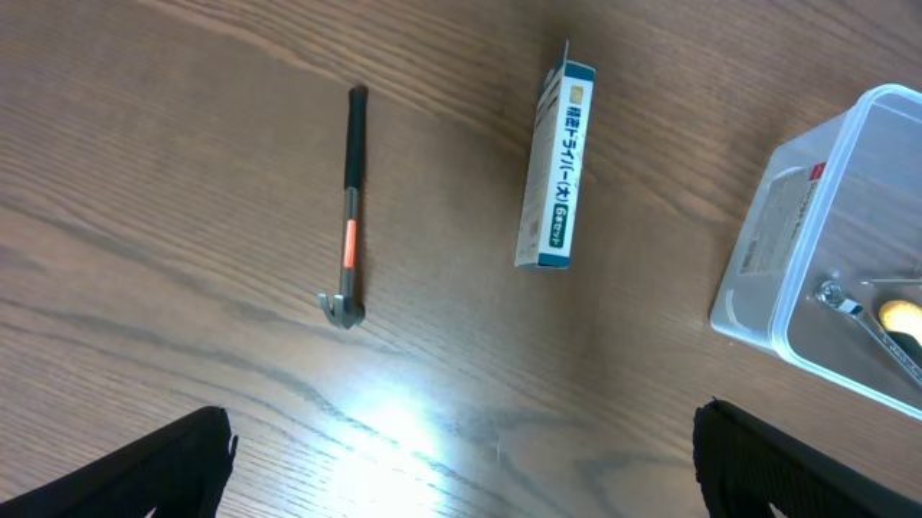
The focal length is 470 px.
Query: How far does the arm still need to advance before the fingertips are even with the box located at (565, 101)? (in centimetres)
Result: ~24.3 cm
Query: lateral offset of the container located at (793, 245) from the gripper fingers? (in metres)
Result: Right by 0.207 m
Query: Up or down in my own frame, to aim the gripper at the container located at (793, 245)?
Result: Down
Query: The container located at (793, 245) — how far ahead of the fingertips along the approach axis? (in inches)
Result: ~7.7 in
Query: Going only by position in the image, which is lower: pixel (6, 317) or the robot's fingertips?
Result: The robot's fingertips
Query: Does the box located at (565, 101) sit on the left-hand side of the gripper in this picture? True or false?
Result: False
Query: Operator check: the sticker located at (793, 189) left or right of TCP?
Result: Right
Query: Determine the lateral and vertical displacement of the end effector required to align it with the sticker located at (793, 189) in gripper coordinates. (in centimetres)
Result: Right by 23.3 cm, then down by 2.8 cm
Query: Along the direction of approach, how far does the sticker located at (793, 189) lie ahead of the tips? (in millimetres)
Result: ~247 mm
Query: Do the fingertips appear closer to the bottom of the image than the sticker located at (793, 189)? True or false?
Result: True
